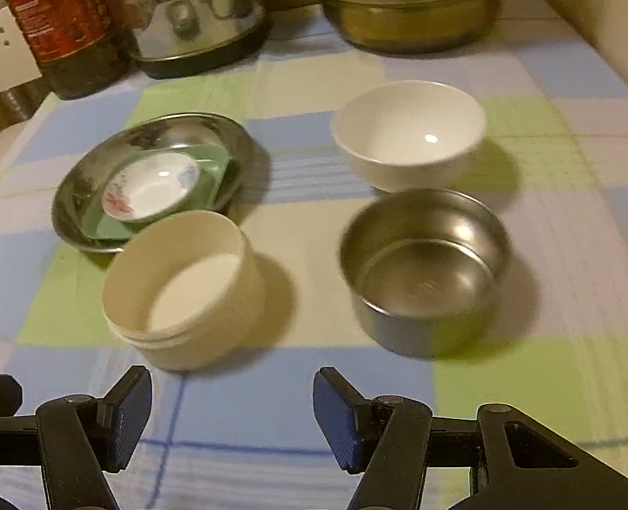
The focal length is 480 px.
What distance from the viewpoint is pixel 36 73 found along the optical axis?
143.9cm

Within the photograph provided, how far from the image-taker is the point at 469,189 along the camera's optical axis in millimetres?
409

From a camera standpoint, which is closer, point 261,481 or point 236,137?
point 261,481

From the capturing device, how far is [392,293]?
1.151ft

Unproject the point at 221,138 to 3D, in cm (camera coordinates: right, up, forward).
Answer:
(-9.4, 12.1, 49.2)

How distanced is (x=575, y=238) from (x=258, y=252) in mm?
261

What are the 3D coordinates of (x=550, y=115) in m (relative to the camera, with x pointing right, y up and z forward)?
(0.254, 0.144, 0.459)

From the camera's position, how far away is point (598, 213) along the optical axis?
363 millimetres

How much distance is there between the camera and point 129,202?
47.8cm

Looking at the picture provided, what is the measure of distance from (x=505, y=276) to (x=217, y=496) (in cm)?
24.7

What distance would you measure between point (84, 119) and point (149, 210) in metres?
0.297

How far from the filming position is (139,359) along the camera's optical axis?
0.353 m

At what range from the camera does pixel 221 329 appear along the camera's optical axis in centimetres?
31.6

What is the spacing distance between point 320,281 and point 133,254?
149 mm

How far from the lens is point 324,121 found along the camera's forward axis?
51.9 centimetres

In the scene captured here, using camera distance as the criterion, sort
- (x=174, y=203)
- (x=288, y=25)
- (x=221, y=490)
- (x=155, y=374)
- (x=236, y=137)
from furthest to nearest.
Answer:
(x=288, y=25) → (x=236, y=137) → (x=174, y=203) → (x=155, y=374) → (x=221, y=490)

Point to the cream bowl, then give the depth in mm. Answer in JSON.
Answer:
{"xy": [185, 288], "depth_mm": 392}

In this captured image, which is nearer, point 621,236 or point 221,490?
point 221,490
